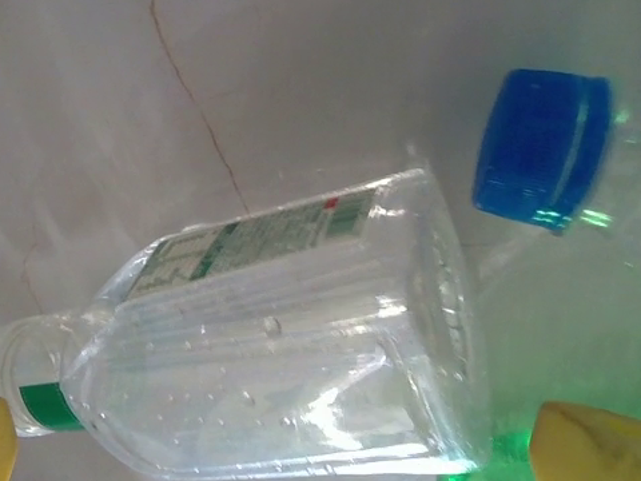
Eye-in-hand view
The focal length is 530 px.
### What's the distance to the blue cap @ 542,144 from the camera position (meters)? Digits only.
0.094

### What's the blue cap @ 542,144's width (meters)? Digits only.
0.021

